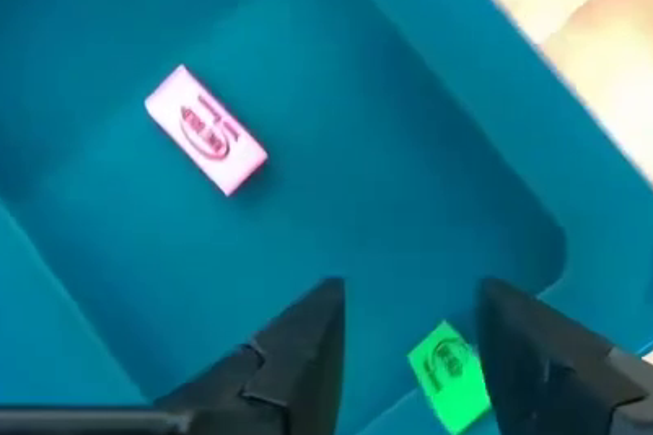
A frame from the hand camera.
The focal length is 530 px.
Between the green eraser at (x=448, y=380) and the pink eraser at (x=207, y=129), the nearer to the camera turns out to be the green eraser.
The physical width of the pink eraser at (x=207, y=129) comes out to 1 in.
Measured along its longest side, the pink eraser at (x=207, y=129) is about 2 in.
